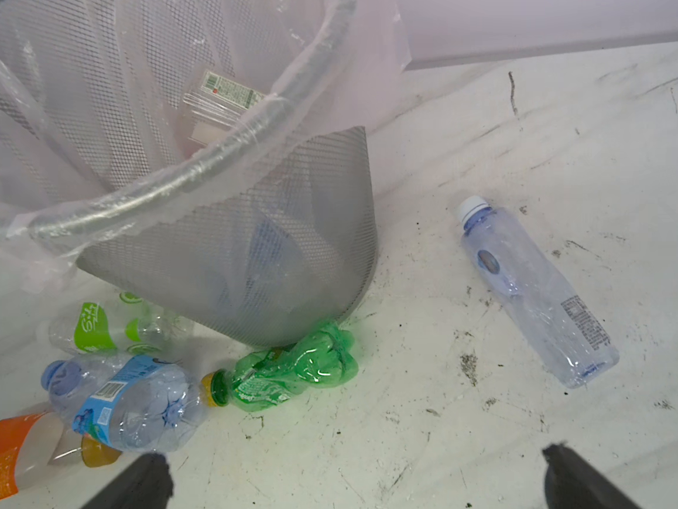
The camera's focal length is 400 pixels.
What is the remaining forward travel for the fingers to reach the bin @ (282,244) (centimeters)? 15.9 cm
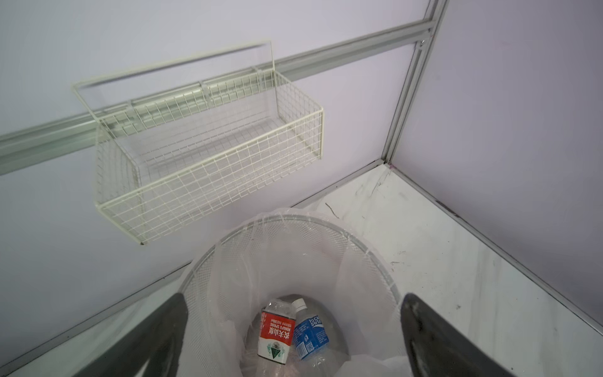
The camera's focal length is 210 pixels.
What is the remaining forward travel for the fingers to reach the blue-labelled bottle @ (310,336) (centimeters)? 17.3 cm
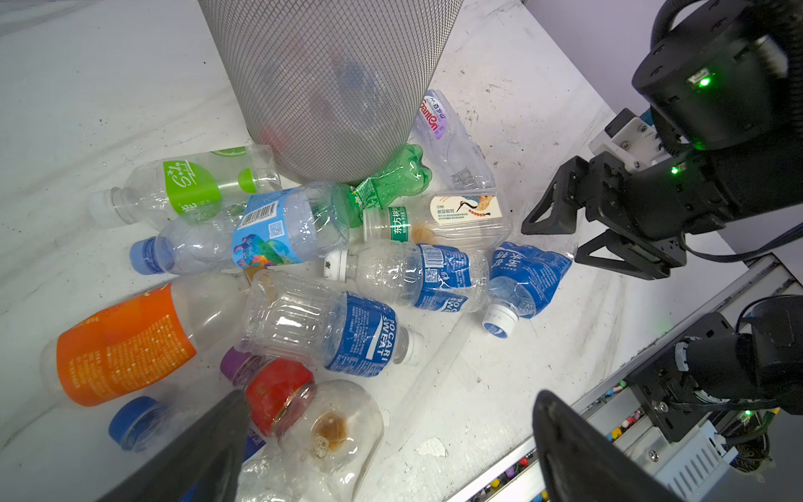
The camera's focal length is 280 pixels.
What is the remaining forward travel for the fingers to reach the red-labelled bottle @ (278,391) (centimeters)? 9.1 cm
